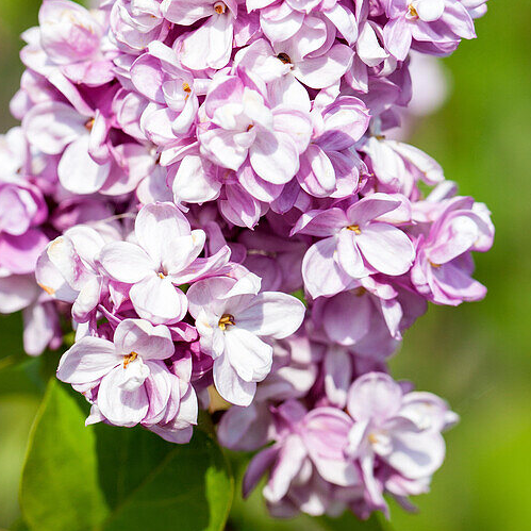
**How wide is the individual lilac floret at (x=133, y=379), for grasping purposes?**
1.7 cm or so.

**How far back from the lens is the heart-shaped leaf at (x=151, y=529)?**
31.0 cm, roughly.

